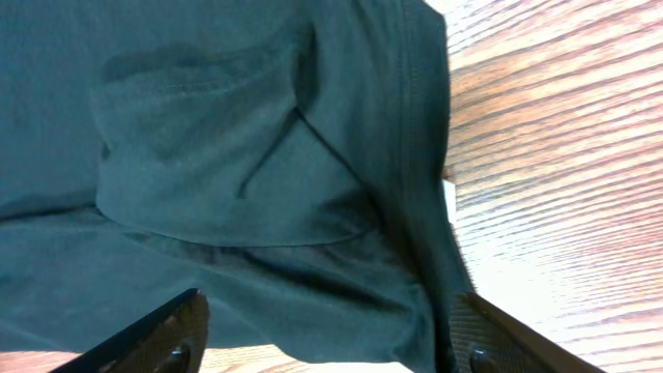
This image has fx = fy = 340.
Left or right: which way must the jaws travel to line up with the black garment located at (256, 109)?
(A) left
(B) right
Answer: (A)
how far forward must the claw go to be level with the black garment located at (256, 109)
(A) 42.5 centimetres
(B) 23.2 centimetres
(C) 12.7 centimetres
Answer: (C)
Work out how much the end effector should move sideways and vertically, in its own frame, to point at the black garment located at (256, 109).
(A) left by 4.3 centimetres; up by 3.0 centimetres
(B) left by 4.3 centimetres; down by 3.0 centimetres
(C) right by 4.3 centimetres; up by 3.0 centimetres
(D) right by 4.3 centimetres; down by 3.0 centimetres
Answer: (A)
